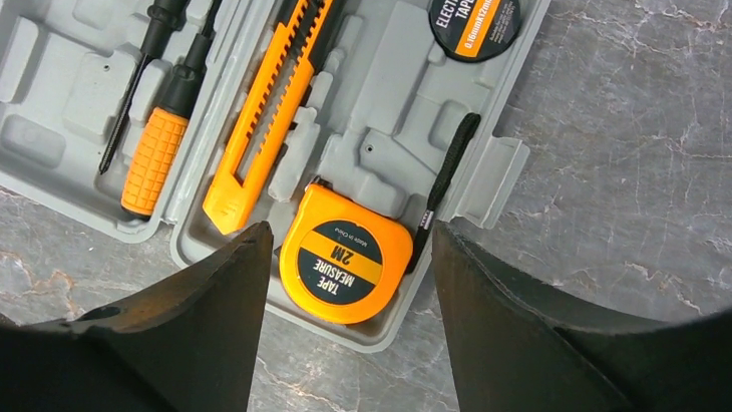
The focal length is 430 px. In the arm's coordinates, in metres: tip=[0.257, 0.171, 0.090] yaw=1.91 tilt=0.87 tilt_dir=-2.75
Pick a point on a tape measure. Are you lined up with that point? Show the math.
Tape measure: pixel (346, 250)
Spot straight below the gripper: (359, 215)
Error right in the picture ≈ -0.006 m
Error up in the picture ≈ -0.016 m
Picture right, in the arm's axes = (cos(yaw), sin(yaw)) = (cos(1.91), sin(1.91)) = (-0.333, 0.943)
Picture up, in the arm's axes = (-sin(yaw), cos(yaw)) = (-0.943, -0.333)
Move = error right × picture right + error up × picture up = -0.006 × (-0.333, 0.943) + (-0.016) × (-0.943, -0.333) = (0.017, 0.000) m
New position = tip + move = (0.257, 0.171) + (0.017, 0.000) = (0.274, 0.171) m
Length of the move = √(0.017² + 0.000²) = 0.017 m
Lined up (within 0.02 m)? 0.017 < 0.02, so yes
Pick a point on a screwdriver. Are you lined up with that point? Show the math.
Screwdriver: pixel (163, 133)
Spot straight below the gripper: (359, 215)
Error right in the picture ≈ -0.095 m
Error up in the picture ≈ 0.039 m
Picture right, in the arm's axes = (cos(yaw), sin(yaw)) = (cos(1.91), sin(1.91)) = (-0.333, 0.943)
Picture up, in the arm's axes = (-sin(yaw), cos(yaw)) = (-0.943, -0.333)
Move = error right × picture right + error up × picture up = -0.095 × (-0.333, 0.943) + 0.039 × (-0.943, -0.333) = (-0.005, -0.103) m
New position = tip + move = (0.257, 0.171) + (-0.005, -0.103) = (0.252, 0.068) m
Length of the move = √((-0.005)² + (-0.103)²) = 0.103 m
Lined up (within 0.02 m)? 0.103 ≥ 0.02, so no
